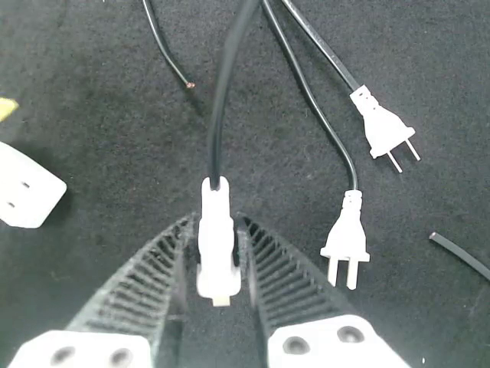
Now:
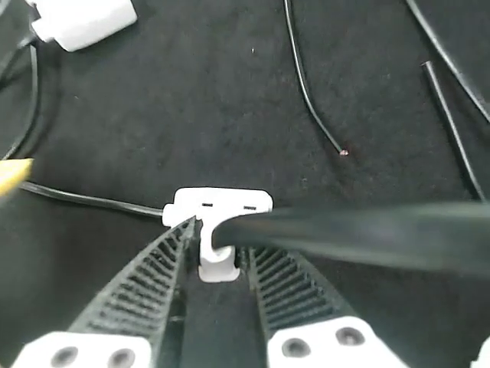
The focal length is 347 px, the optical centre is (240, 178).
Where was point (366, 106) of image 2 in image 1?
[216, 44]
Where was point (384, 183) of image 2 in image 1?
[238, 111]
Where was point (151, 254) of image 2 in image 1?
on the gripper
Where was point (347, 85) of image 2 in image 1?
[196, 25]
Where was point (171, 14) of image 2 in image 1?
out of view
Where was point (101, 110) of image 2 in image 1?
out of view
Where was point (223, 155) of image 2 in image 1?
[86, 105]
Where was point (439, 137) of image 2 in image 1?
[282, 64]
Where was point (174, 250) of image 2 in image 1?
on the gripper
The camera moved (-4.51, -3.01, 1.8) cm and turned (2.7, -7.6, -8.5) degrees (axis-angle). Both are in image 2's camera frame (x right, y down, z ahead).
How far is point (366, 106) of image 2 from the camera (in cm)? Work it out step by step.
Match in image 1: (216, 44)
Lens distortion: small
Corrected for the turn = (216, 44) rotated by (-2.7, 7.6, 8.5) degrees = (281, 63)
Parallax in x = 281 - 366 = -85 px
Pixels from centre = 281 - 240 = 41 px
Depth = (focal length × move right - pixels from centre × move ahead) / parallax = (347 × (-4.51) - 41 × 1.8) / (-85) = (-1564.97 - 73.8) / (-85) = -1638.77 / (-85) = 19.3 cm
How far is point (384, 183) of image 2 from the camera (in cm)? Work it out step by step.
Match in image 1: (238, 111)
Lens distortion: small
Corrected for the turn = (238, 111) rotated by (-2.7, 7.6, 8.5) degrees = (293, 131)
Parallax in x = 293 - 384 = -91 px
Pixels from centre = 293 - 240 = 53 px
Depth = (focal length × move right - pixels from centre × move ahead) / parallax = (347 × (-4.51) - 53 × 1.8) / (-91) = (-1564.97 - 95.4) / (-91) = -1660.37 / (-91) = 18.2 cm
